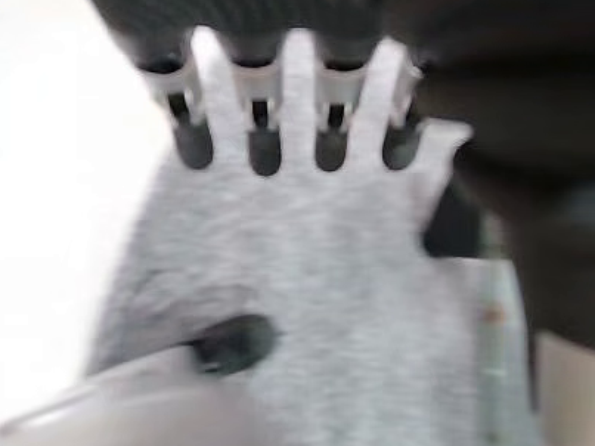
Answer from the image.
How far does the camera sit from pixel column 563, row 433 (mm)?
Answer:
Looks like 91mm.
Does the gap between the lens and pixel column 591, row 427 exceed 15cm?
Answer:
No.
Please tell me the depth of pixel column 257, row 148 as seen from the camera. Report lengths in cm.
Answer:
Close to 19.0cm.
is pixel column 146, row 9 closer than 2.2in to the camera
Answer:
No.
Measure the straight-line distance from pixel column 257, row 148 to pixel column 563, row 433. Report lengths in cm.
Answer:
14.2cm
